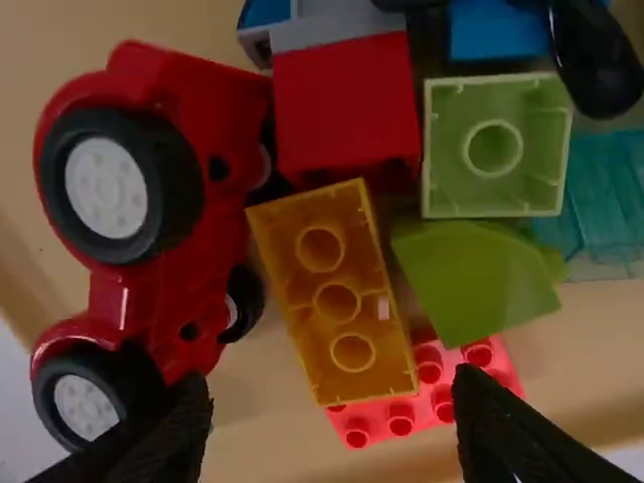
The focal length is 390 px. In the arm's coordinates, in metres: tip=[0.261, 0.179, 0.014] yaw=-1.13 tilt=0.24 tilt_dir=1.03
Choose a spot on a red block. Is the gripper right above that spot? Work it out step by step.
Red block: pixel (345, 98)
Spot straight below the gripper: (341, 345)
Offset right in the image ≈ 0.002 m
Offset up in the image ≈ 0.067 m
Image right, in the arm's axes = (cos(yaw), sin(yaw)) = (cos(-1.13), sin(-1.13)) = (0.427, -0.904)
Image up, in the arm's axes = (-sin(yaw), cos(yaw)) = (0.904, 0.427)
Move = offset right * image right + offset up * image up = 0.002 * (0.427, -0.904) + 0.067 * (0.904, 0.427) = (0.061, 0.027) m
New position = tip + move = (0.261, 0.179) + (0.061, 0.027) = (0.322, 0.206) m
Distance to move = sqrt(0.061^2 + 0.027^2) = 0.067 m
Lined up (within 0.02 m)? 0.067 >= 0.02, so no
